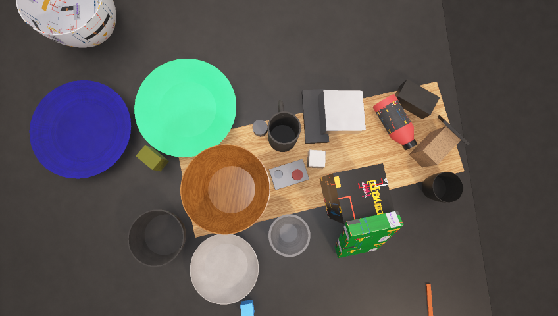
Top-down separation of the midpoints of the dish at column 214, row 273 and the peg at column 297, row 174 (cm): 24.9
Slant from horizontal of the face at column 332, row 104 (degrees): 10
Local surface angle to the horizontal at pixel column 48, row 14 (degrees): 69
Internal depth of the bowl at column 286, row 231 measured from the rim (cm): 4.0
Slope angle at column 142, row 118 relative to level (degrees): 23
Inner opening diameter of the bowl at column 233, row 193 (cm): 17.2
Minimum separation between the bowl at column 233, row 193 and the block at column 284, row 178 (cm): 1.9
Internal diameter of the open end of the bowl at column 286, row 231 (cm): 7.8
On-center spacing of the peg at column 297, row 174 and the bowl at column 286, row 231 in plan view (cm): 12.7
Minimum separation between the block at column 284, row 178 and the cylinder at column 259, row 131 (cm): 7.9
